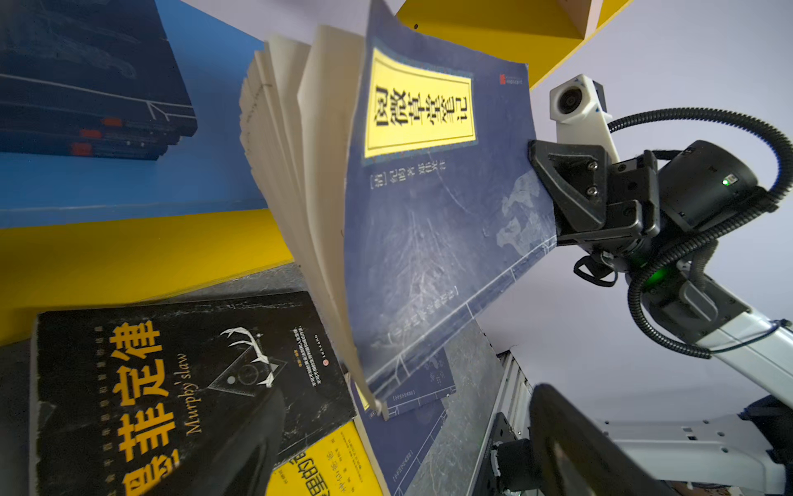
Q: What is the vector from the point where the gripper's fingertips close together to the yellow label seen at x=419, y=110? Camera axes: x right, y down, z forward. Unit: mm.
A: (9, -106, 30)
